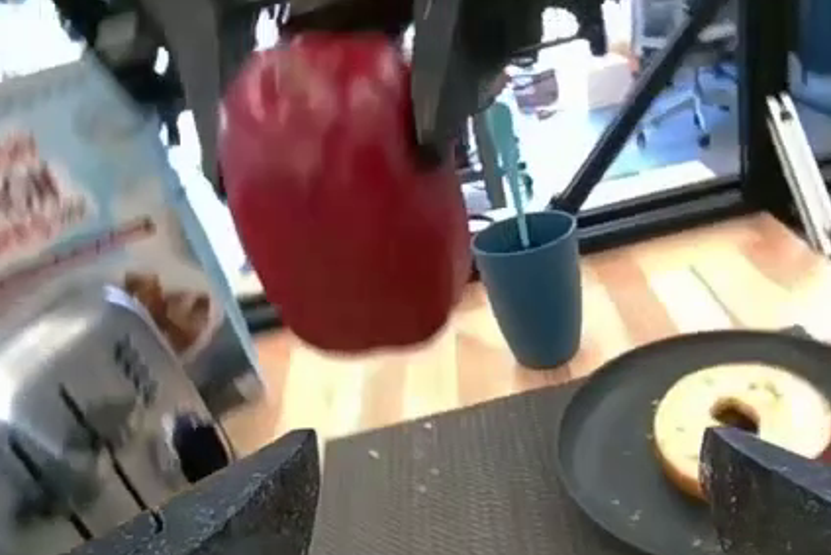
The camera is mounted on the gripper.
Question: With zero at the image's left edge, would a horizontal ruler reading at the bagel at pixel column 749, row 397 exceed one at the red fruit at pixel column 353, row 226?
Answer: yes

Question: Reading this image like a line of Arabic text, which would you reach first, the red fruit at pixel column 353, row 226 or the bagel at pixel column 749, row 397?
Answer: the bagel

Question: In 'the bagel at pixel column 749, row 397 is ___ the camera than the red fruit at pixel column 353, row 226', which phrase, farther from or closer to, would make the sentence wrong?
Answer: closer to

